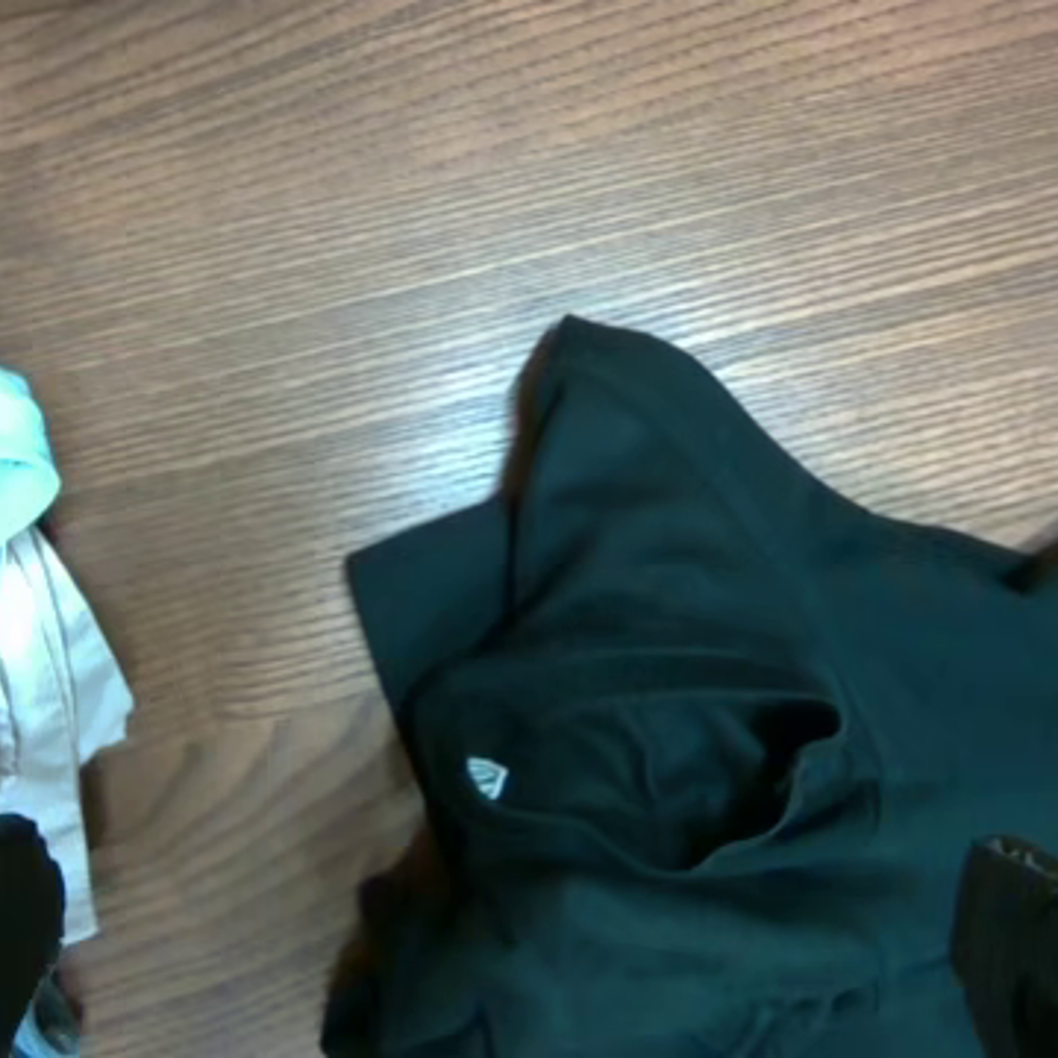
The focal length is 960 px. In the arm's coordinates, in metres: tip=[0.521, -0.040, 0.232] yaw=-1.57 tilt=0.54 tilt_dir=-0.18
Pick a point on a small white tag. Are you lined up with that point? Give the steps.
Small white tag: pixel (486, 774)
Going straight down, the gripper lands at: (429, 680)
Gap right in the image ≈ 0.017 m
Gap up in the image ≈ -0.027 m
Image right, in the arm's axes = (cos(yaw), sin(yaw)) = (cos(-1.57), sin(-1.57)) = (0.001, -1.000)
Image up, in the arm's axes = (-sin(yaw), cos(yaw)) = (1.000, 0.001)
Move = gap right × image right + gap up × image up = 0.017 × (0.001, -1.000) + (-0.027) × (1.000, 0.001) = (-0.027, -0.017) m
Goal = tip + move = (0.521, -0.040) + (-0.027, -0.017) = (0.494, -0.057) m
Distance to move = √((-0.027)² + (-0.017)²) = 0.032 m
Lined up (within 0.02 m)? 0.032 ≥ 0.02, so no
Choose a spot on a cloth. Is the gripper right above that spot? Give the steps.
Cloth: pixel (16, 671)
Going straight down, the gripper lands at: (429, 680)
Gap right in the image ≈ -0.128 m
Gap up in the image ≈ 0.003 m
Image right, in the arm's axes = (cos(yaw), sin(yaw)) = (cos(-1.57), sin(-1.57)) = (0.001, -1.000)
Image up, in the arm's axes = (-sin(yaw), cos(yaw)) = (1.000, 0.001)
Move = gap right × image right + gap up × image up = -0.128 × (0.001, -1.000) + 0.003 × (1.000, 0.001) = (0.003, 0.128) m
Goal = tip + move = (0.521, -0.040) + (0.003, 0.128) = (0.524, 0.088) m
Distance to move = √(0.003² + 0.128²) = 0.128 m
Lined up (within 0.02 m)? 0.128 ≥ 0.02, so no
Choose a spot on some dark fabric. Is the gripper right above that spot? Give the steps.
Dark fabric: pixel (786, 689)
Going straight down, the gripper lands at: (429, 680)
Gap right in the image ≈ 0.115 m
Gap up in the image ≈ 0.000 m
Image right, in the arm's axes = (cos(yaw), sin(yaw)) = (cos(-1.57), sin(-1.57)) = (0.001, -1.000)
Image up, in the arm's axes = (-sin(yaw), cos(yaw)) = (1.000, 0.001)
Move = gap right × image right + gap up × image up = 0.115 × (0.001, -1.000) + 0.000 × (1.000, 0.001) = (0.000, -0.115) m
Goal = tip + move = (0.521, -0.040) + (0.000, -0.115) = (0.521, -0.155) m
Distance to move = √(0.000² + (-0.115)²) = 0.115 m
Lined up (within 0.02 m)? 0.115 ≥ 0.02, so no
